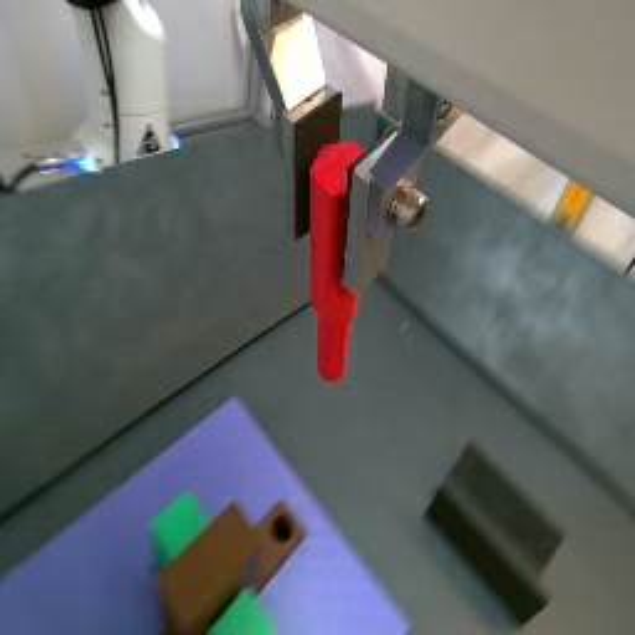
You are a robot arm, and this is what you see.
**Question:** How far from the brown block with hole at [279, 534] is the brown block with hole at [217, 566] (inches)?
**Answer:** ~4.6 inches.

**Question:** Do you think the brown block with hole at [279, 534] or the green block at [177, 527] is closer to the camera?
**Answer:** The green block.

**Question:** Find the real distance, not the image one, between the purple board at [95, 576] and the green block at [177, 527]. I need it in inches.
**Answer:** ~3.3 inches.

